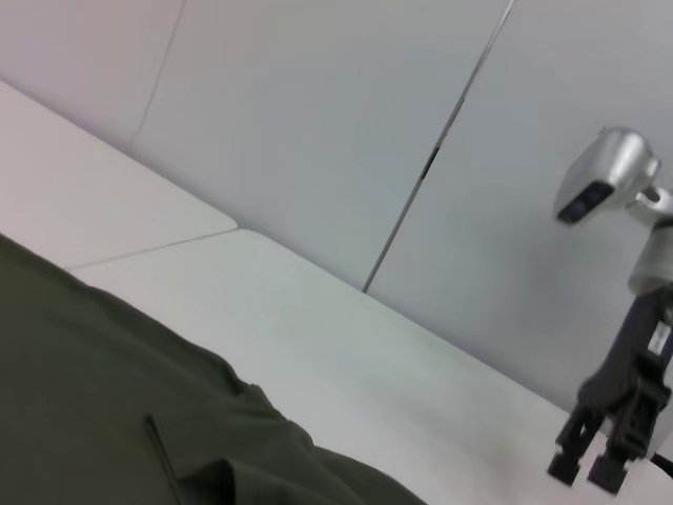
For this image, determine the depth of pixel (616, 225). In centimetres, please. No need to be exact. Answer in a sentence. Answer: It's about 71 cm away.
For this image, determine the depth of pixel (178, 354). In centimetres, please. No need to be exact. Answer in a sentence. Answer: It's about 49 cm away.
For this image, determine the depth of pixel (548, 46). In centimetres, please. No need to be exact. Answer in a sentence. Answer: It's about 70 cm away.
